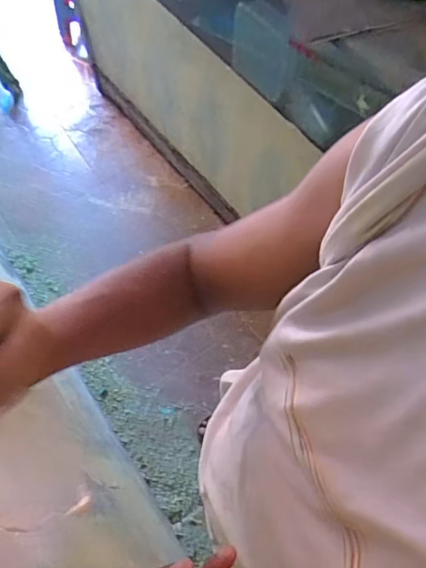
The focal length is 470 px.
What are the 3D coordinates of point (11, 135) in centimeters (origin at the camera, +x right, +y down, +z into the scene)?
(-88.2, -61.3, 206.8)

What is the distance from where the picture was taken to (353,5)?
0.910 meters

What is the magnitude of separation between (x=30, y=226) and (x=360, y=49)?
1330 millimetres

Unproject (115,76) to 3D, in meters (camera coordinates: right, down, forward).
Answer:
(-0.397, -0.777, 1.928)

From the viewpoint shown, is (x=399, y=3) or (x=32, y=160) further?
(x=32, y=160)

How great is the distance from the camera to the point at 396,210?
244 mm

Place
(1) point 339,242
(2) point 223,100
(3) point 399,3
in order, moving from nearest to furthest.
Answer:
1. (1) point 339,242
2. (3) point 399,3
3. (2) point 223,100

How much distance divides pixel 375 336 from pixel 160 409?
1.364 metres

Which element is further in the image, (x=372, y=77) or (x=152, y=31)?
(x=152, y=31)

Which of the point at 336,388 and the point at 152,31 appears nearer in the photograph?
the point at 336,388

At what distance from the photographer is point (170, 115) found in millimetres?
1715

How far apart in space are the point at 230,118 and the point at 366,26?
51.4 centimetres

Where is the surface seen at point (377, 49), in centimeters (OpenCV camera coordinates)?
(29.1, -41.3, 95.6)

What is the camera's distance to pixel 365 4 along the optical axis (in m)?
0.915

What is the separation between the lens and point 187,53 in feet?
4.473

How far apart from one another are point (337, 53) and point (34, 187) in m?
1.370

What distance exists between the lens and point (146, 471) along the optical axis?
1.433m

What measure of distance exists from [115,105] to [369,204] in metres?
1.982

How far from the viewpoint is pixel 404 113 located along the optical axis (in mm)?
251

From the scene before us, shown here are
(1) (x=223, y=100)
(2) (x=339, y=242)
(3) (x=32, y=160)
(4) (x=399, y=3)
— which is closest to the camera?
(2) (x=339, y=242)

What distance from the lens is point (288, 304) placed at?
31.4cm

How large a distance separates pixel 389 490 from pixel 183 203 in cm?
168.1

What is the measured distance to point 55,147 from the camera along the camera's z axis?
2050mm
